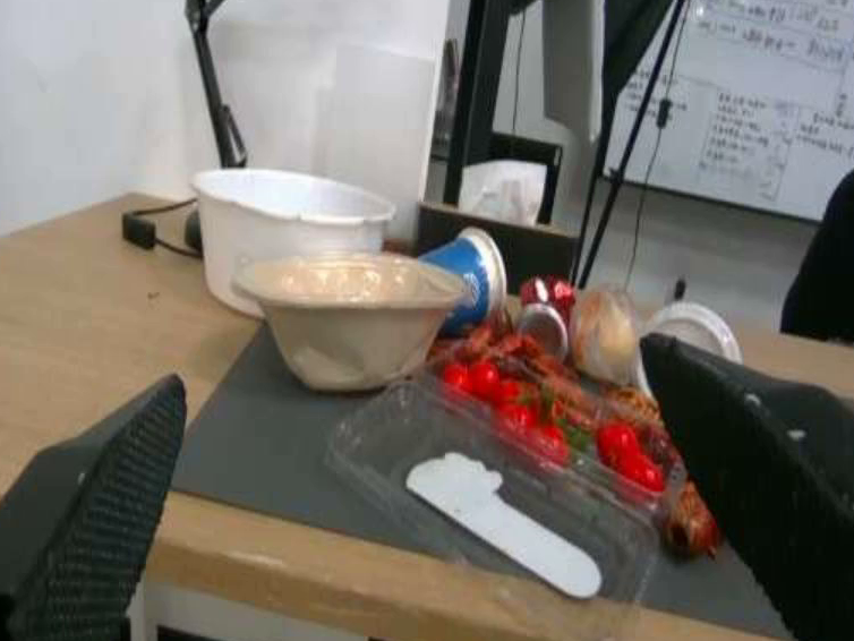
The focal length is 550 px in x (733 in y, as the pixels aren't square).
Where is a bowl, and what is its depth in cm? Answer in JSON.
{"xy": [353, 317], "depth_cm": 40.6}
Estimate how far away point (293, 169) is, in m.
0.886
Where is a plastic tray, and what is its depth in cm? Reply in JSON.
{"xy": [410, 425], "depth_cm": 40.4}
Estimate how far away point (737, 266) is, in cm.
288.8
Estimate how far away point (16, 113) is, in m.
0.907
